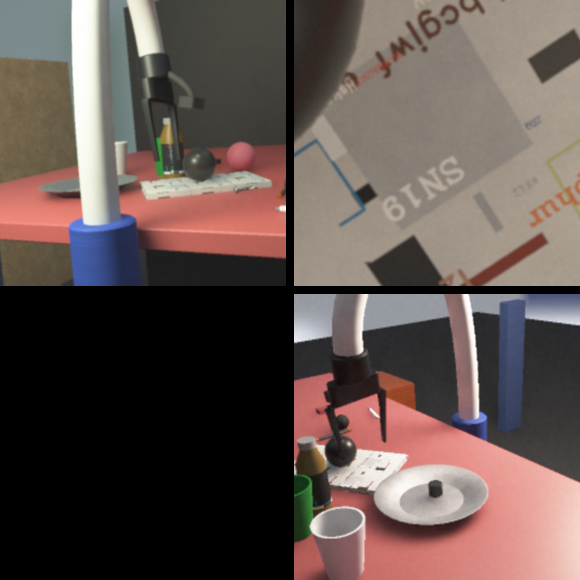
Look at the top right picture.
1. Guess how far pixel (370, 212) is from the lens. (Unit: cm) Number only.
14.9
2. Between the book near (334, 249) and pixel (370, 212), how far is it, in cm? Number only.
1.2
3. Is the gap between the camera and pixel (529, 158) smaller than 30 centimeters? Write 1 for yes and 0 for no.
1
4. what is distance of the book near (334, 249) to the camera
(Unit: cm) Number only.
14.9
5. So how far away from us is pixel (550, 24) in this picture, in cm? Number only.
14.9
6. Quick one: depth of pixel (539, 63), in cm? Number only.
15.1
